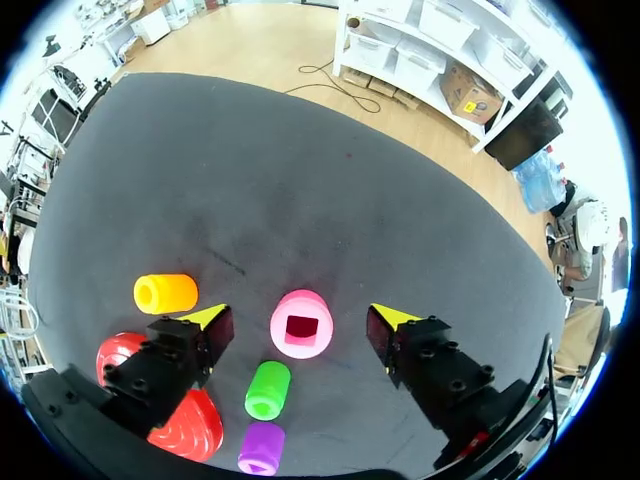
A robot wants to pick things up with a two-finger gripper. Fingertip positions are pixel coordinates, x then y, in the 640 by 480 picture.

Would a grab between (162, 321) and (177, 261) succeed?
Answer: Yes

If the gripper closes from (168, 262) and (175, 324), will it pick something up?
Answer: Yes

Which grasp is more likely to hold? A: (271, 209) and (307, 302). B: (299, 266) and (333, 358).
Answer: B

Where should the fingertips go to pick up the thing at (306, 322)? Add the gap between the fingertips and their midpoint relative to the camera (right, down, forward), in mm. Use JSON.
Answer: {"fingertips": [[262, 312], [344, 324]], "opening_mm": 55, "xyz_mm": [-3, 57, 131]}

